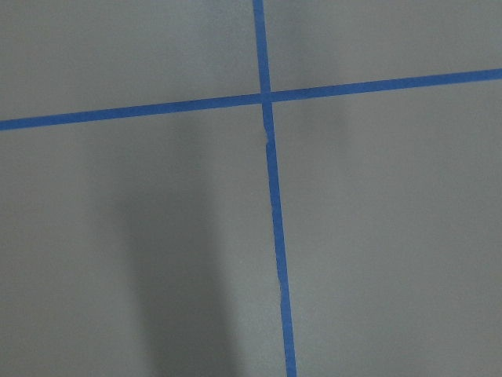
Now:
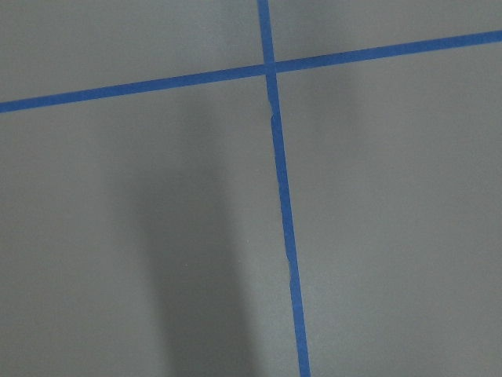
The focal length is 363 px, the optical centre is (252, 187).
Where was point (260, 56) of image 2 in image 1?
[256, 85]
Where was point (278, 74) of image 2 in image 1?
[273, 103]
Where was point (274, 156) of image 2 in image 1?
[268, 180]
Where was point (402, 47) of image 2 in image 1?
[390, 82]
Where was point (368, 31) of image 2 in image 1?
[358, 66]
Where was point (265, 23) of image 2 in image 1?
[262, 55]
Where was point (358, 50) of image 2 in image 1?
[349, 84]
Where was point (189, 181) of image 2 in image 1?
[186, 201]
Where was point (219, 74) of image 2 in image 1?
[217, 101]
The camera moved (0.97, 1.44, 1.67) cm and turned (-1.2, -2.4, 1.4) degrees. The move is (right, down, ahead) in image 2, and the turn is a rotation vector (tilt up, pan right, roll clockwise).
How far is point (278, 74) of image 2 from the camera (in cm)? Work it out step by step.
Match in image 1: (273, 103)
Lens distortion: small
With the camera's turn undone = (273, 103) rotated by (1.2, 2.4, -1.4) degrees = (286, 94)
Parallax in y = 94 - 74 = 20 px
Pixels from centre = 94 - 187 = -93 px
Depth = (focal length · move down - pixels from centre · move ahead) / parallax = (363 · 1.44 - (-93) · 1.67) / 20 = (522.72 - (-155.31)) / 20 = 678.03 / 20 = 33.9 cm
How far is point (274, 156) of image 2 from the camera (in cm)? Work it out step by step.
Match in image 1: (268, 180)
Lens distortion: small
With the camera's turn undone = (268, 180) rotated by (1.2, 2.4, -1.4) degrees = (283, 172)
Parallax in y = 172 - 156 = 16 px
Pixels from centre = 172 - 187 = -15 px
Depth = (focal length · move down - pixels from centre · move ahead) / parallax = (363 · 1.44 - (-15) · 1.67) / 16 = (522.72 - (-25.05)) / 16 = 547.77 / 16 = 34.2 cm
